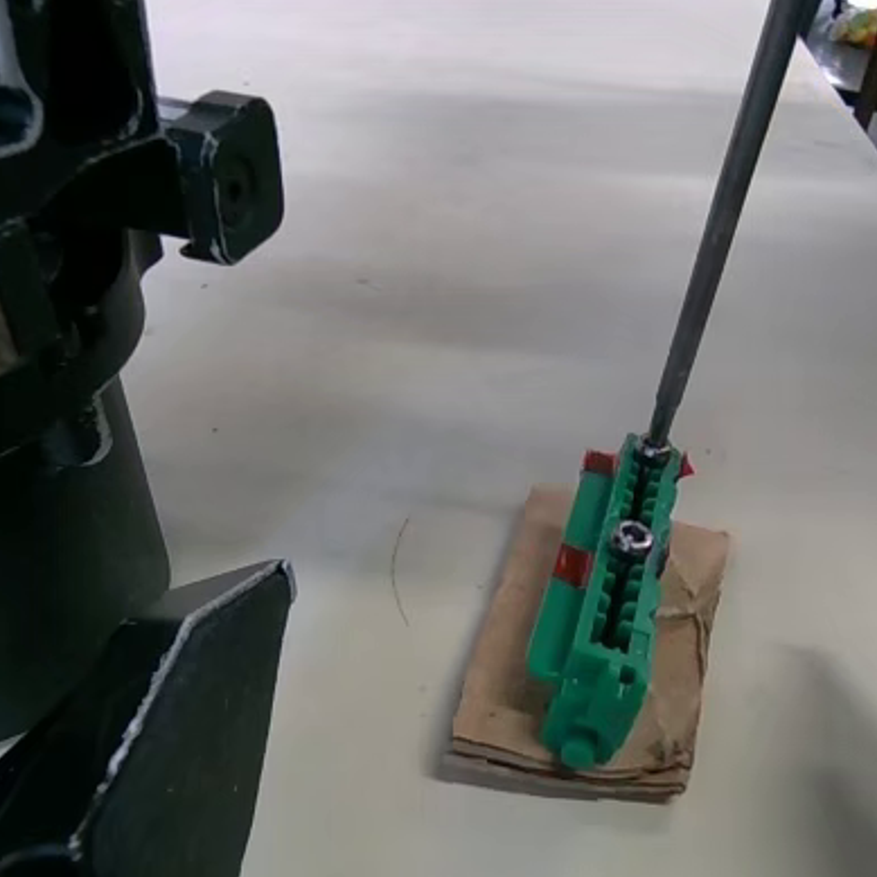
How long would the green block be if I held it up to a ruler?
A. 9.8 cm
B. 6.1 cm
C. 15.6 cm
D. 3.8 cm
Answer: D
